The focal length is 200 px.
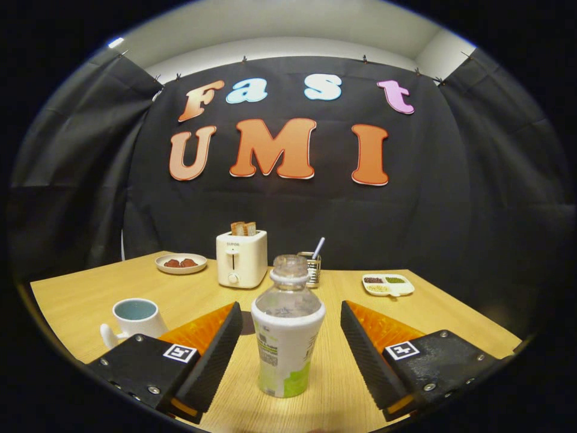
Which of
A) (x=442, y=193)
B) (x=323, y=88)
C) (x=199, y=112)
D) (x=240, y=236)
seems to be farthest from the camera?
(x=199, y=112)

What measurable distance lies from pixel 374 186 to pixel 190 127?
95.0cm

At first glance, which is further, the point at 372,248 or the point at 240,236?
the point at 372,248

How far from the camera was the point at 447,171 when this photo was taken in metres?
0.631

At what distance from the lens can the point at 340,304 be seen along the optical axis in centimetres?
39.0

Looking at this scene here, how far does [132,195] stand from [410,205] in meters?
1.451

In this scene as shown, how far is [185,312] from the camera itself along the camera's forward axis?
31.4cm

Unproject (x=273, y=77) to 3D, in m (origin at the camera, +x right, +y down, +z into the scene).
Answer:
(-0.084, -0.853, 0.791)

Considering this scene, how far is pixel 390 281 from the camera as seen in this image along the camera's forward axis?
0.481m

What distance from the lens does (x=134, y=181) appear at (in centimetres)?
91.9

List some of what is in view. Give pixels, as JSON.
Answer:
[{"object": "bottle", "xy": [286, 336]}, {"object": "cup", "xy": [134, 317]}, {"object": "dark disc", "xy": [247, 323]}]

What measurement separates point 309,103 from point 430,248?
0.870 meters

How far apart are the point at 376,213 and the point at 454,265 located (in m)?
0.475

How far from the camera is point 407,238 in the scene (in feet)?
2.184

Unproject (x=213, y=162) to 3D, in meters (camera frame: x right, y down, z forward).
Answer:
(-0.331, -0.274, 0.795)

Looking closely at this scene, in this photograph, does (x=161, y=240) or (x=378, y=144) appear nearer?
(x=378, y=144)

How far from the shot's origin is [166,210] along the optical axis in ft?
2.802

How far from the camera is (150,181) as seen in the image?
888mm
